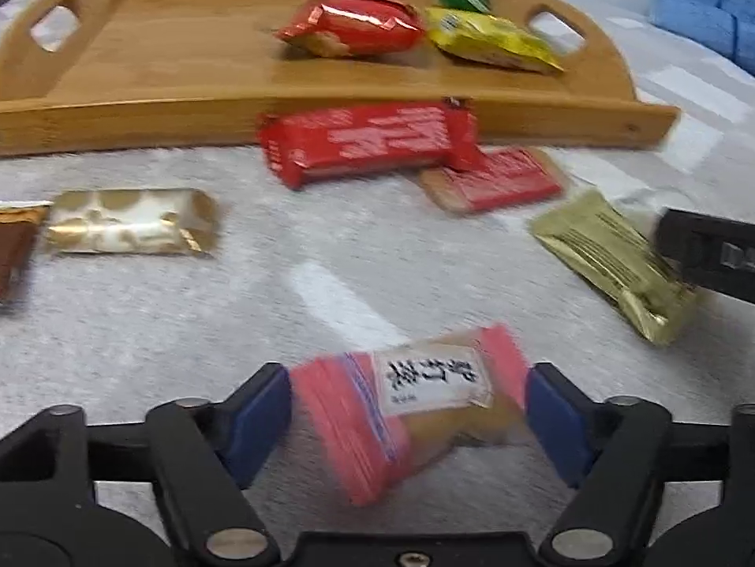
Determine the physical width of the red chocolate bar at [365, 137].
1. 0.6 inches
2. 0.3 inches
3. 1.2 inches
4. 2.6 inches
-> 3
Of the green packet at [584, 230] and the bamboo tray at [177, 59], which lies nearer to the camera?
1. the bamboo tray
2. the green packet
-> 2
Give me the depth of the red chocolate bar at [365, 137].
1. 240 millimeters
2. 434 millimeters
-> 1
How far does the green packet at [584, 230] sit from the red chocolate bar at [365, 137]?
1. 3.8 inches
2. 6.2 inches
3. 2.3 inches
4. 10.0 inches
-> 1
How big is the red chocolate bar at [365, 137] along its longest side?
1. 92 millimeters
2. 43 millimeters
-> 1
